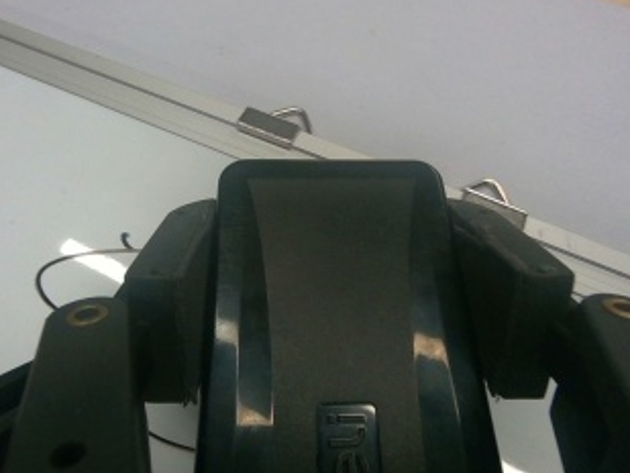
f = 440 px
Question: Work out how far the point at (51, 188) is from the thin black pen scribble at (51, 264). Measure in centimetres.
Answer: 2.5 centimetres

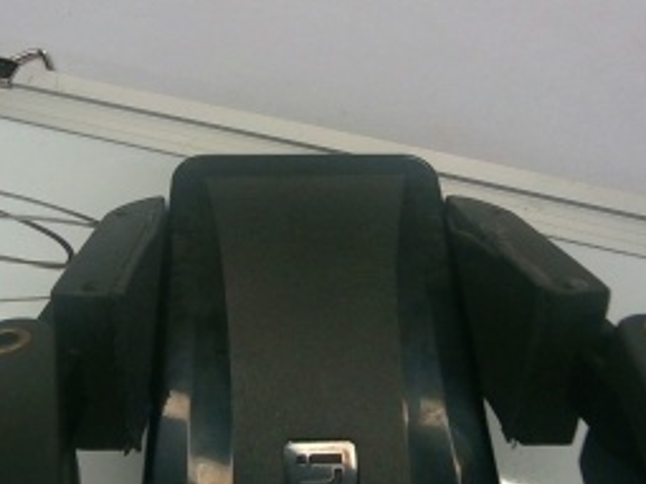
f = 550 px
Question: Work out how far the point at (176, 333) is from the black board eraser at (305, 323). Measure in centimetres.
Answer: 1.9 centimetres

